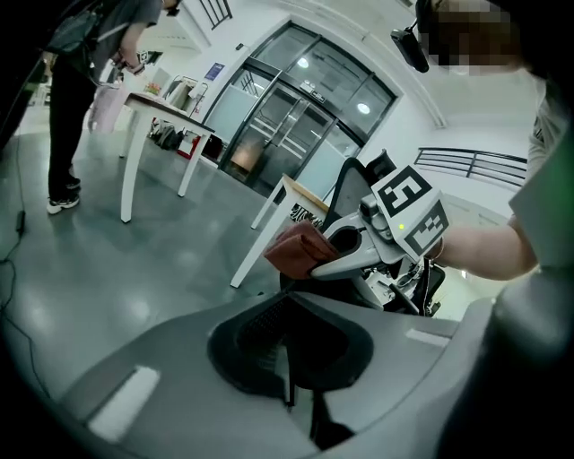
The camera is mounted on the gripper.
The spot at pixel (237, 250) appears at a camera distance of 111.4 cm.
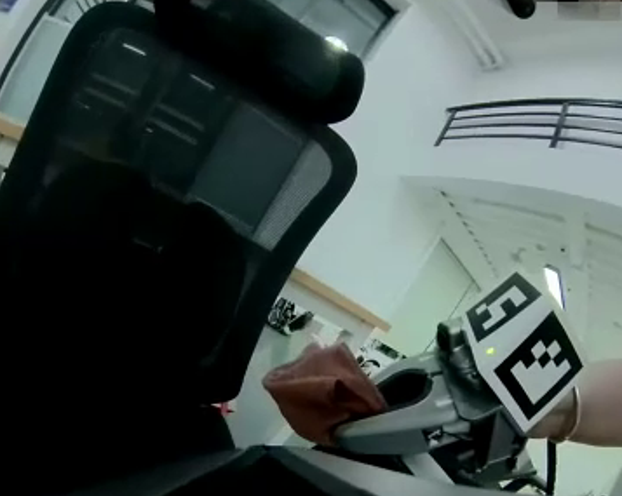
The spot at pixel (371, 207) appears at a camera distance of 332.6 cm.
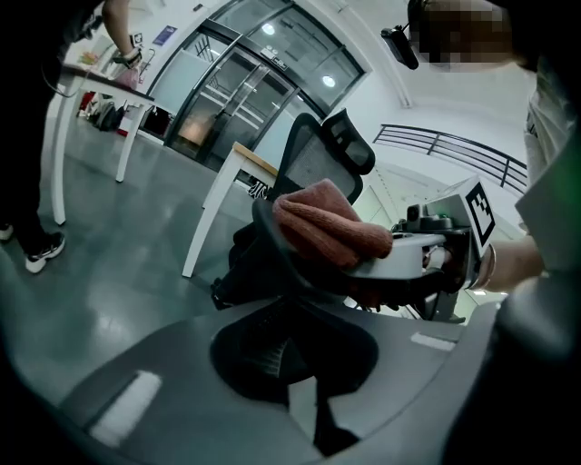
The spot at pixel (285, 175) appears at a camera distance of 46.4 cm.
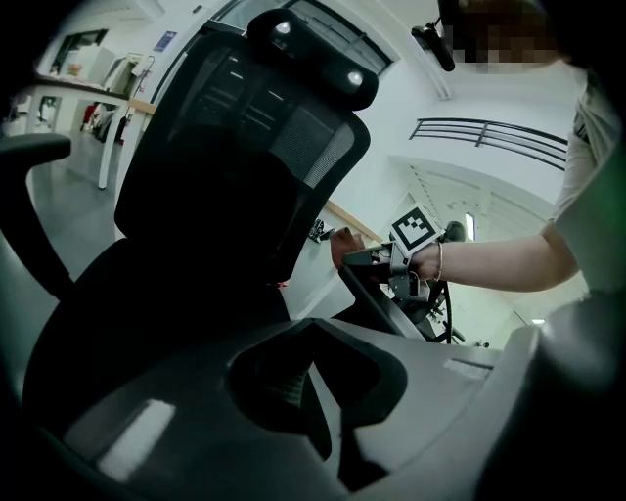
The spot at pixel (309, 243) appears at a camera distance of 247.9 cm.
